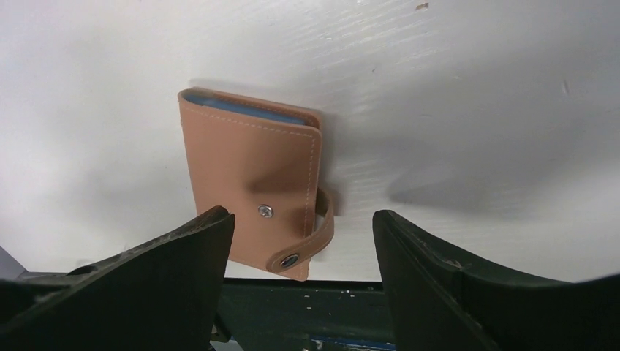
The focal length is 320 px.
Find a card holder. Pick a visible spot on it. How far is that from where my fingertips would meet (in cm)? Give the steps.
Where the fingertips would meet: at (302, 213), depth: about 14.9 cm
Card holder: at (252, 137), depth: about 13.9 cm
Forward = object depth - fingertip depth = 13.9 - 14.9 = -1.0 cm
Right of the fingertips: about -2.2 cm
Down from the fingertips: about -3.5 cm
Distance = sqrt(forward^2 + right^2 + down^2) = sqrt((-1.0)^2 + (-2.2)^2 + (-3.5)^2) = 4.3 cm
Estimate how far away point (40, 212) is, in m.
0.313
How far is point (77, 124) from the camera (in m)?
0.210
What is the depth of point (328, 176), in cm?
16.3
